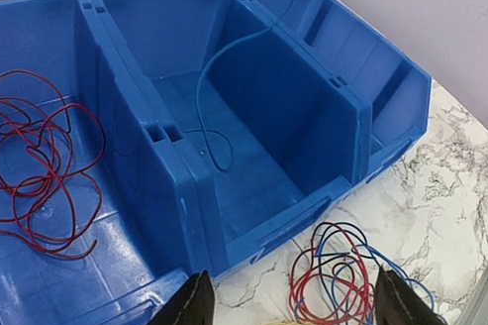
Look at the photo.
1. How far would the fingers have to move in a straight line to touch the blue bin seen at (317, 103), in centimetres?
19.4 cm
